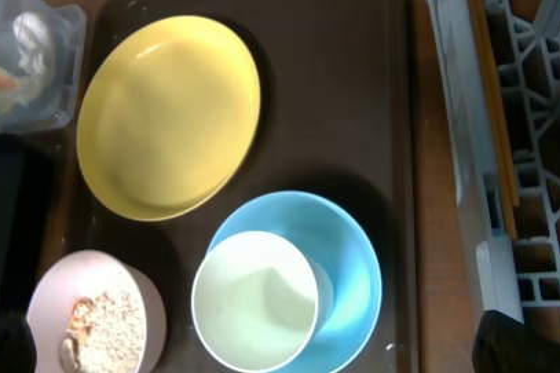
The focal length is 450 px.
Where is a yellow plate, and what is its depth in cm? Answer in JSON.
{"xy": [168, 120], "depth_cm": 40.1}
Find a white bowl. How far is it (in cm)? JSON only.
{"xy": [88, 271], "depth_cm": 36.9}
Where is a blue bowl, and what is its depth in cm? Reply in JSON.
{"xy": [293, 214], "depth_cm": 31.3}
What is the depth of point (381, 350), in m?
0.29
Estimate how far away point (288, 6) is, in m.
0.38
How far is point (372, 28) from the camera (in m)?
0.34
